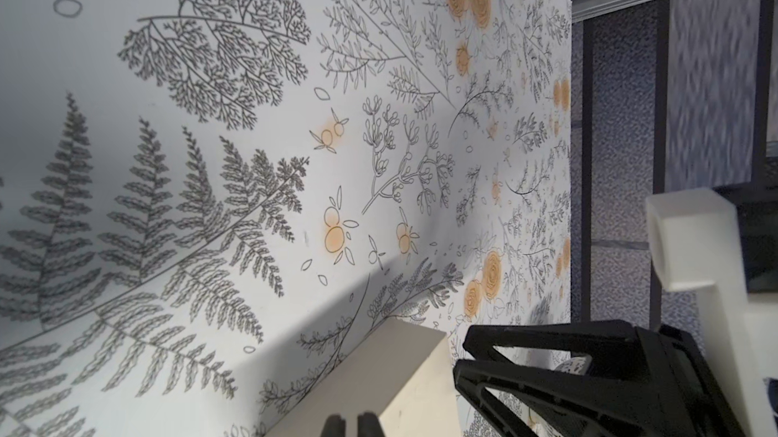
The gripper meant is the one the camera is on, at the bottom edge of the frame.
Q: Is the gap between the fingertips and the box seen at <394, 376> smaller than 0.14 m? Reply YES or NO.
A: YES
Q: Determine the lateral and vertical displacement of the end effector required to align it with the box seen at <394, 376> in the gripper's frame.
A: 0.021 m to the right; 0.041 m down
